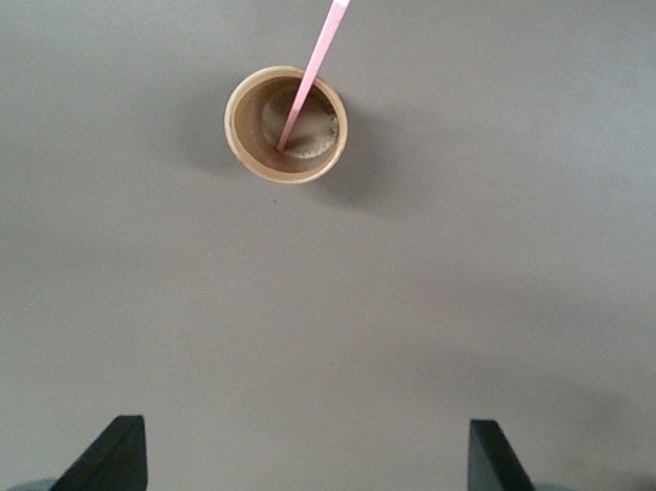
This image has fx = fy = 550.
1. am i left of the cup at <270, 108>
No
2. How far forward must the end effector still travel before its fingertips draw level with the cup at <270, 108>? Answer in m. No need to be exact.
~0.33 metres
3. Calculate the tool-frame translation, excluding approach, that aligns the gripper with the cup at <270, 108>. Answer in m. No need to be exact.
0.05 metres to the left and 0.13 metres up
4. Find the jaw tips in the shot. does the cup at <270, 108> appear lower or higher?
Higher
